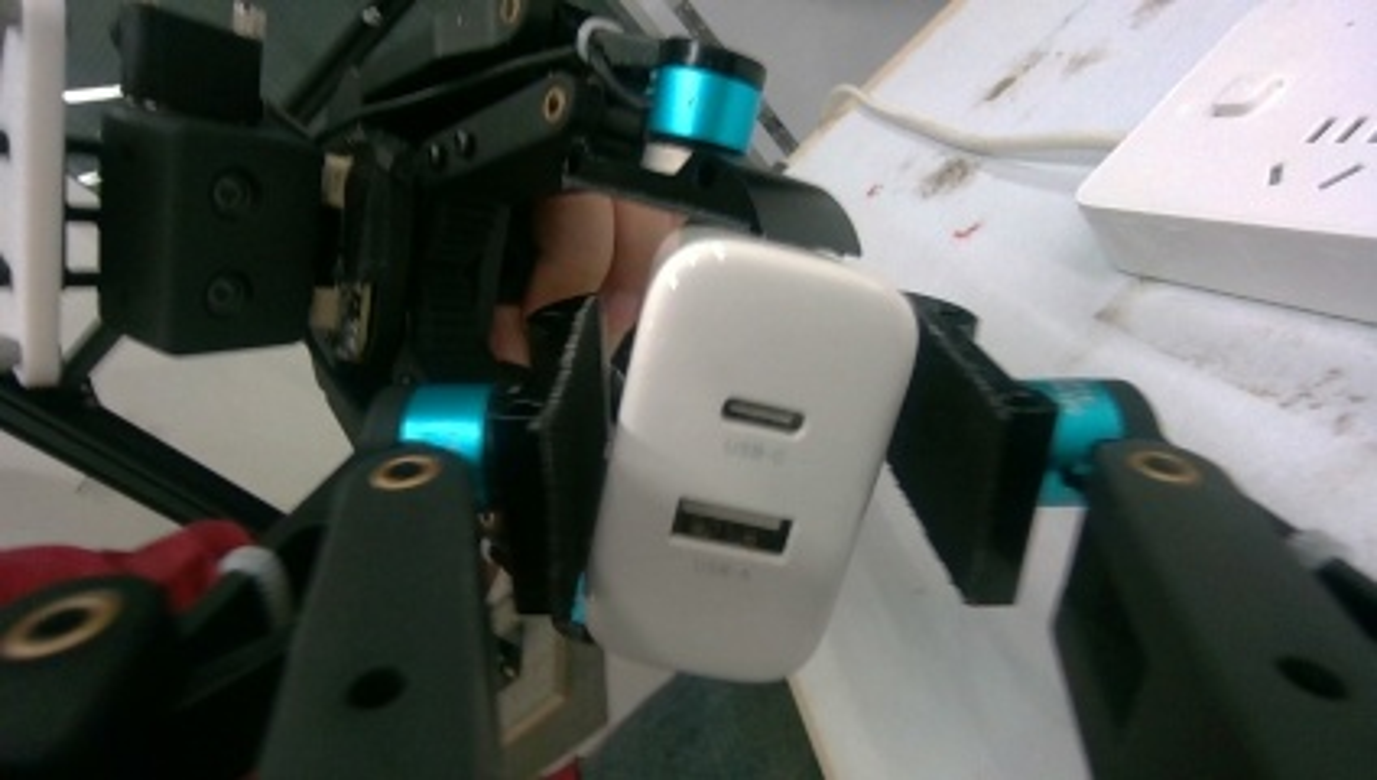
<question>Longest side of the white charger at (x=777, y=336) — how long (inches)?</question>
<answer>Roughly 2.2in</answer>
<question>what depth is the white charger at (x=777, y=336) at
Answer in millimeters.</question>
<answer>Roughly 86mm</answer>
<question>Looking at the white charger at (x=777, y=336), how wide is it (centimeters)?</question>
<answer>Roughly 3.3cm</answer>
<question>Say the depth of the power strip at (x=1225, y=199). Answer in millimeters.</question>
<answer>Roughly 175mm</answer>
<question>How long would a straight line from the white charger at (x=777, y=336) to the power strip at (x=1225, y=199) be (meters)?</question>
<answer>Roughly 0.159m</answer>
